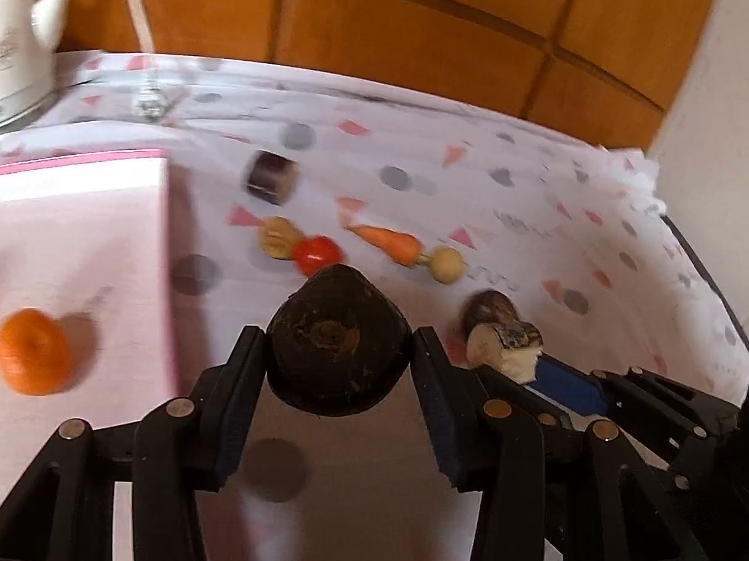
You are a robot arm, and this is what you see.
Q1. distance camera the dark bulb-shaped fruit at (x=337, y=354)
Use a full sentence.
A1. The camera's distance to the dark bulb-shaped fruit at (x=337, y=354) comes out to 4.1 inches.

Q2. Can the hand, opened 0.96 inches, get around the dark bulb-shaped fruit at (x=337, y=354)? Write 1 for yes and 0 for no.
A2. 0

